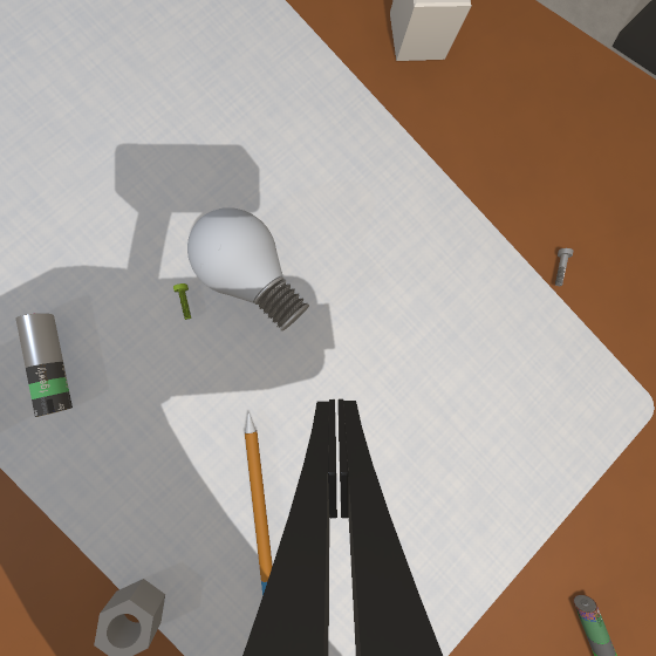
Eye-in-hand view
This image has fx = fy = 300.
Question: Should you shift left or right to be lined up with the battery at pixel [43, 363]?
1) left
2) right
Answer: 1)

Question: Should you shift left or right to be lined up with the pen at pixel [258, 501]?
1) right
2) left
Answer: 2)

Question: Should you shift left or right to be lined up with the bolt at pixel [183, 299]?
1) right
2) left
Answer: 2)

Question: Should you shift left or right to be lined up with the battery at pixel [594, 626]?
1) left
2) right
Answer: 2)

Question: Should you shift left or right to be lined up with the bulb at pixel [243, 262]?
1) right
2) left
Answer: 2)

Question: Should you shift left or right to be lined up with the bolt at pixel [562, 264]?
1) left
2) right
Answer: 2)

